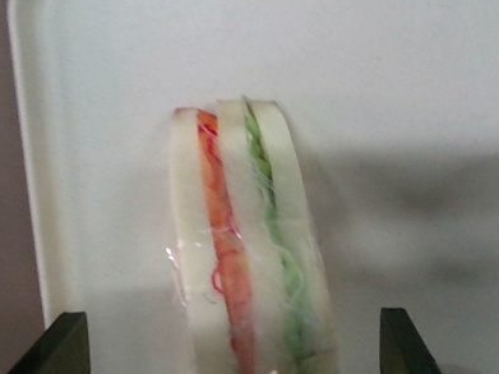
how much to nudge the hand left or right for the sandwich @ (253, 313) Approximately 0.8 centimeters right.
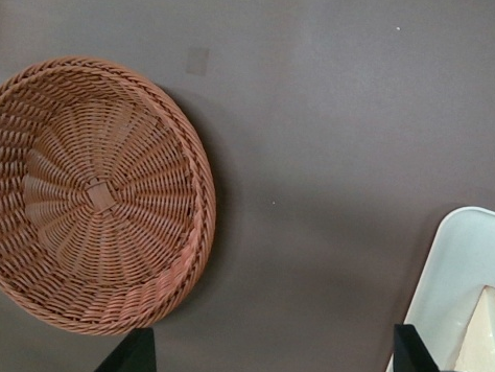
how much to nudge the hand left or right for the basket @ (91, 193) Approximately 22.9 centimeters left.
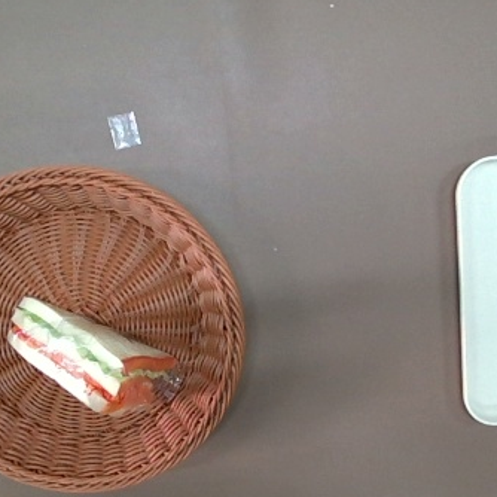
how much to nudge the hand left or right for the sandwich Approximately 9.5 centimeters left.
